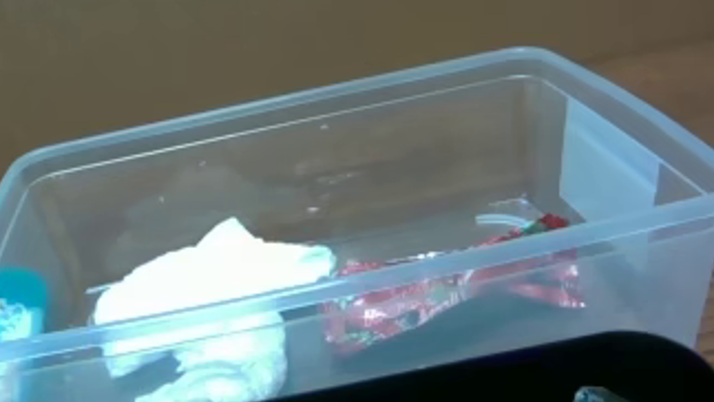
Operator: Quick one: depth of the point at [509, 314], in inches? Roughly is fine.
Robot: ~12 in
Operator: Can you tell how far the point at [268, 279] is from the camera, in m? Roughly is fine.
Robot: ~0.39 m
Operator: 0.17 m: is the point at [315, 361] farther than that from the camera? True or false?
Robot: True
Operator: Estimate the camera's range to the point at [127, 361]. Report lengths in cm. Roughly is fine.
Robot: ~28 cm
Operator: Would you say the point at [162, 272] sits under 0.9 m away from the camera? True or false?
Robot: True
